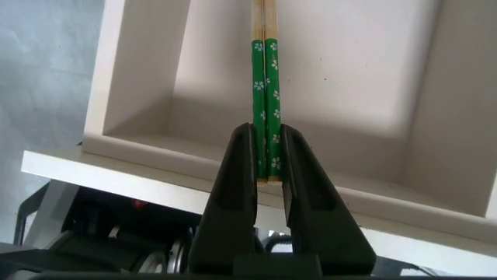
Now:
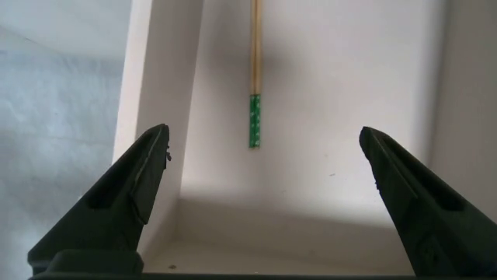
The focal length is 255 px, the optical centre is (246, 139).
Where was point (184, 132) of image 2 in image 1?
[181, 29]
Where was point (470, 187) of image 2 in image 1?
[461, 73]
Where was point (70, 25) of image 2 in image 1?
out of view
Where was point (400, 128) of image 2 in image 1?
[398, 35]
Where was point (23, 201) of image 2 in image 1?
[24, 132]
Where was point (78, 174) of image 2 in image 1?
[78, 109]
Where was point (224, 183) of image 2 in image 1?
[217, 83]
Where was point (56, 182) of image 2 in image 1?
[57, 115]
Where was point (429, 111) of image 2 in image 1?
[431, 18]
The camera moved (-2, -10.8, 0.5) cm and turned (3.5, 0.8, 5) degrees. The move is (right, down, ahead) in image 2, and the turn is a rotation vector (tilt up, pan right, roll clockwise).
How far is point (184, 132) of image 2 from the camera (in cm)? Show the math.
Match in image 1: (181, 29)
Lens distortion: small
With the camera's turn undone = (181, 29) rotated by (-3.5, -0.8, -5) degrees = (170, 53)
Shift in y = 53 − 132 = -79 px
Pixels from centre = 53 − 139 = -86 px
Depth = (focal length × move down − pixels from centre × move ahead) / shift = (255 × (-10.8) − (-86) × 0.5) / (-79) = (-2754 − (-43)) / (-79) = -2711 / (-79) = 34.3 cm
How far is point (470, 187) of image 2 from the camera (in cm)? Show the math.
Match in image 1: (461, 73)
Lens distortion: small
With the camera's turn undone = (461, 73) rotated by (-3.5, -0.8, -5) degrees = (446, 72)
Shift in y = 72 − 187 = -115 px
Pixels from centre = 72 − 139 = -67 px
Depth = (focal length × move down − pixels from centre × move ahead) / shift = (255 × (-10.8) − (-67) × 0.5) / (-115) = (-2754 − (-33.5)) / (-115) = -2720.5 / (-115) = 23.7 cm
